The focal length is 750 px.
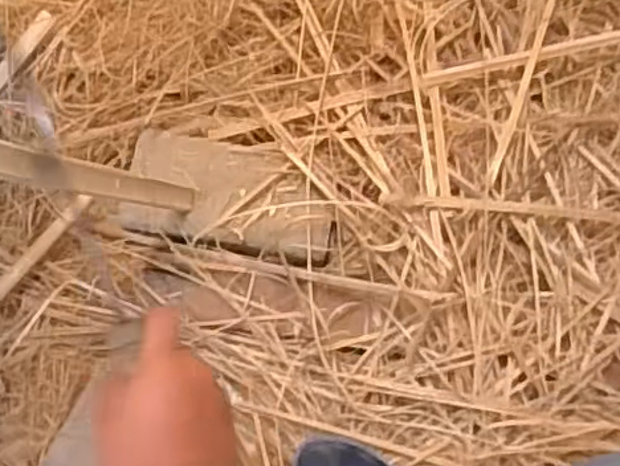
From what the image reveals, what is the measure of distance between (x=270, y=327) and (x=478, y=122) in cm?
28.4

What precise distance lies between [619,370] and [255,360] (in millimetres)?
319

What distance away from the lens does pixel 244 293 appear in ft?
2.340

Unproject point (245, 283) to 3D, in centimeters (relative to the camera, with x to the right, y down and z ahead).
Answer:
(-6.2, 4.8, 71.5)

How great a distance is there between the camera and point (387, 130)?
76.3 centimetres

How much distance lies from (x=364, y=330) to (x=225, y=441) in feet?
0.883

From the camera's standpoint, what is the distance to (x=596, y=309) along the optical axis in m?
0.715

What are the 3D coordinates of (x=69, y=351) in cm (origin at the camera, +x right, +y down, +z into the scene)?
(-23.2, 11.4, 70.7)

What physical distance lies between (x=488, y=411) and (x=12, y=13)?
0.656 m

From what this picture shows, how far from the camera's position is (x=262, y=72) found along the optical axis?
794mm

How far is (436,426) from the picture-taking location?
0.691 meters

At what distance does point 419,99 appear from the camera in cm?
74.6

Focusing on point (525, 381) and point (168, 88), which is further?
point (168, 88)

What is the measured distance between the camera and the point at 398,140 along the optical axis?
2.528ft

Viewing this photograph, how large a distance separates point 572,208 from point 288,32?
339 millimetres

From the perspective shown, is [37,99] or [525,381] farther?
[37,99]

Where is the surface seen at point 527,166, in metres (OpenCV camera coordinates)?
(0.207, -0.066, 0.755)

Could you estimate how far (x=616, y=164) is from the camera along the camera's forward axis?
78.1 centimetres

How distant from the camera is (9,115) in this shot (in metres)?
0.757

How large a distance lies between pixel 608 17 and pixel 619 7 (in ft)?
0.052

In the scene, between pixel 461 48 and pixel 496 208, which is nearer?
pixel 496 208
